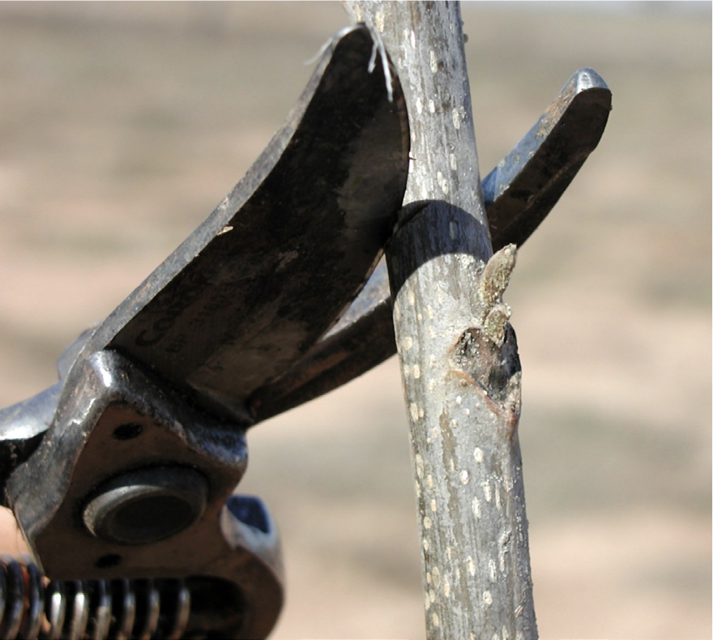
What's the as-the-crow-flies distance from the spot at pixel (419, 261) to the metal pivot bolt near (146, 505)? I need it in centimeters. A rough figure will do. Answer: roughly 5 cm
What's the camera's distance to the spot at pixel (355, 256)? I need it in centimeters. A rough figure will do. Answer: roughly 16 cm
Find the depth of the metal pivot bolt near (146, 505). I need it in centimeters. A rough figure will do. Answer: roughly 17 cm
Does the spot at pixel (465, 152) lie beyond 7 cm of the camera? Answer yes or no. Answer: yes
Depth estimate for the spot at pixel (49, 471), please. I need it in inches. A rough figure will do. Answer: roughly 7 in
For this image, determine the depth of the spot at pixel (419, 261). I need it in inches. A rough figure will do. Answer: roughly 6 in
